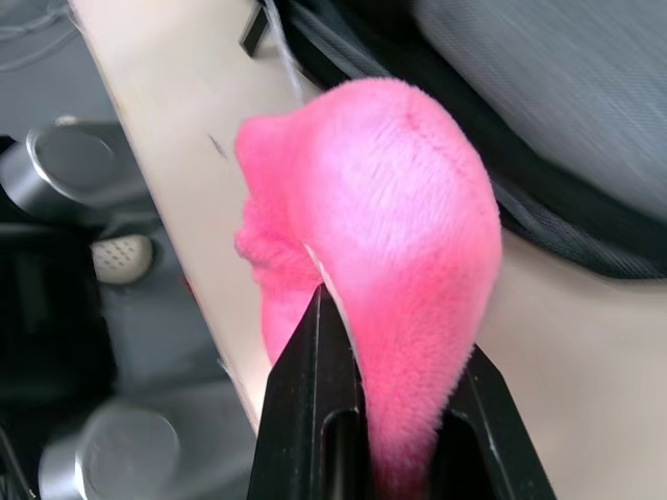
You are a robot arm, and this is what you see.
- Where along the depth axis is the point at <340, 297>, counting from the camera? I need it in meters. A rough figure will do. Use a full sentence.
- From the viewpoint of this photo, the point at <340, 297> is 0.07m away.
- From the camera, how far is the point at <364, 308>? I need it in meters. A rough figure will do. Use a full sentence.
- The estimated depth of the point at <364, 308> from the camera is 0.06m.
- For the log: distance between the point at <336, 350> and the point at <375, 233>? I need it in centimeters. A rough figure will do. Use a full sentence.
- distance from the point at <336, 350> to the point at <375, 233> is roughly 2cm
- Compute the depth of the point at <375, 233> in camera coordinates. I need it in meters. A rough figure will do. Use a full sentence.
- From the viewpoint of this photo, the point at <375, 233> is 0.06m away.
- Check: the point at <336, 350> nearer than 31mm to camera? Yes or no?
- no
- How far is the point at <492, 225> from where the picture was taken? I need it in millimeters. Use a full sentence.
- The point at <492, 225> sits 62mm from the camera.
